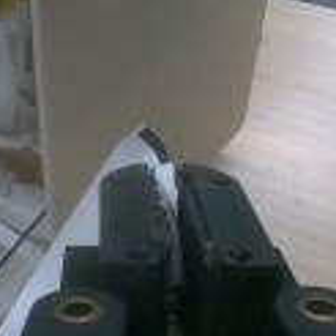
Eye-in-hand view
Depth reading at point <77, 331>? In mm, please. A rough figure will do.
Answer: 66 mm
Judging by depth only, is point <263, 285> nearer to the viewer than point <222, 135>?
Answer: yes
Distance from camera to point <282, 307>: does it exceed 30 mm?
Answer: yes
How much further from the camera does point <282, 42> appear to be than point <1, 271>? In mm, please. A rough figure will do.
Answer: 237 mm
Determine the distance from point <263, 285> to point <282, 307>. In mm, please. A rough figure will do.
Answer: 5 mm
Compute the depth of point <200, 236> in camera coordinates. In mm, please. A rough figure will do.
Answer: 84 mm
need distance point <222, 135> to point <200, 236>
In mm, please. A rough figure will do.
Answer: 190 mm
